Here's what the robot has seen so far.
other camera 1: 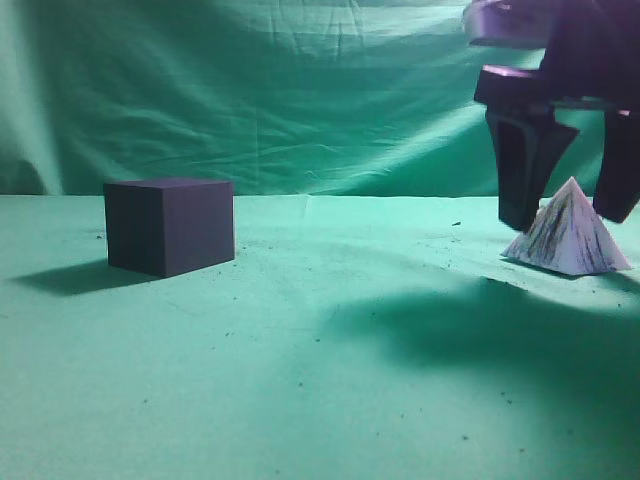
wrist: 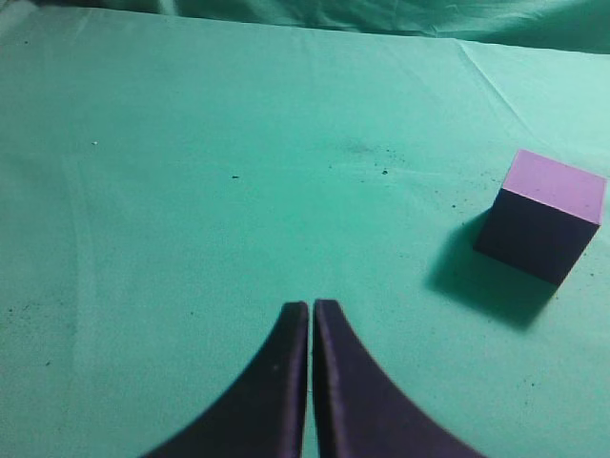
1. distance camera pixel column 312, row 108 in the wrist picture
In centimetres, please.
Estimated at 48.5cm.
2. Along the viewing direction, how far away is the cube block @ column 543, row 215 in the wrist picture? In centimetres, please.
Estimated at 30.6cm.
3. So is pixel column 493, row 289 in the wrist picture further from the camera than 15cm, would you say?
yes
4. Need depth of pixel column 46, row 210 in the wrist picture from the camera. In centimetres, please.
The camera is 34.0cm from pixel column 46, row 210 in the wrist picture.
